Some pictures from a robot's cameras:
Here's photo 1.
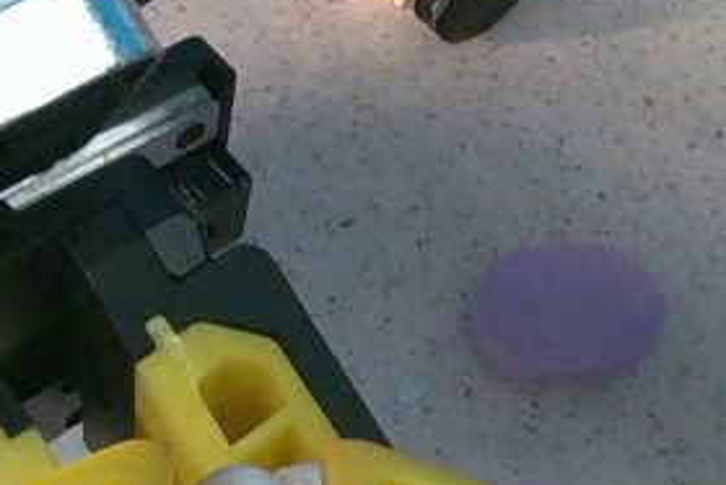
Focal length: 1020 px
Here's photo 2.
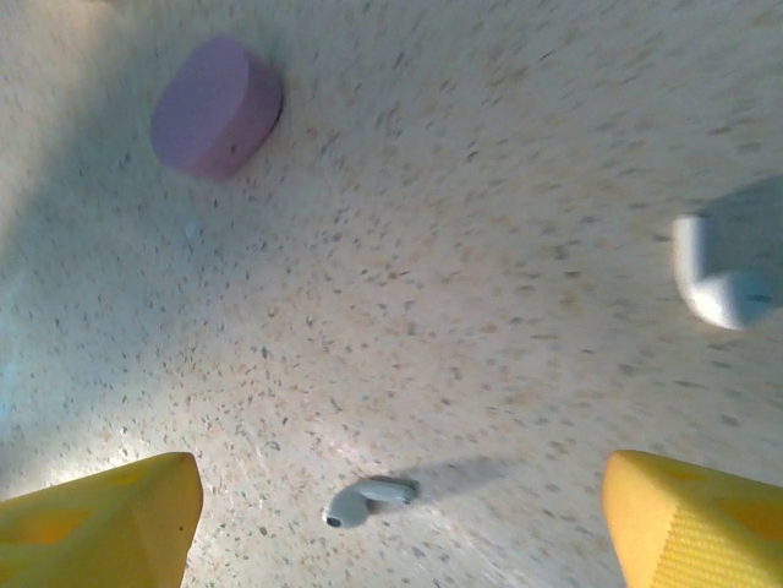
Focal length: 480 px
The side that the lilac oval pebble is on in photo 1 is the right.
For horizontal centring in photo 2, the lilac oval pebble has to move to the right.
